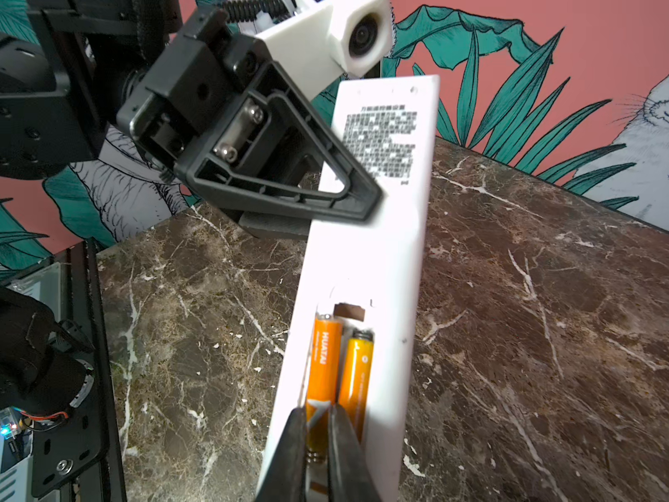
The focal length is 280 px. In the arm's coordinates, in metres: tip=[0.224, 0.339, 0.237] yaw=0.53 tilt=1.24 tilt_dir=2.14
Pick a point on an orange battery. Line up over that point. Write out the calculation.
Orange battery: pixel (328, 328)
Spot straight below the gripper: (312, 421)
Gap right in the image ~ 0.008 m
Gap up in the image ~ 0.024 m
Image right, in the arm's axes = (cos(yaw), sin(yaw)) = (cos(0.53), sin(0.53)) = (0.863, 0.506)
Image up, in the arm's axes = (-sin(yaw), cos(yaw)) = (-0.506, 0.863)
Move = gap right * image right + gap up * image up = 0.008 * (0.863, 0.506) + 0.024 * (-0.506, 0.863) = (-0.005, 0.025) m
Goal = tip + move = (0.224, 0.339) + (-0.005, 0.025) = (0.219, 0.364) m
Distance to move = sqrt((-0.005)**2 + 0.025**2) = 0.025 m
Already lined up (within 0.02 m)? 0.025 >= 0.02, so no
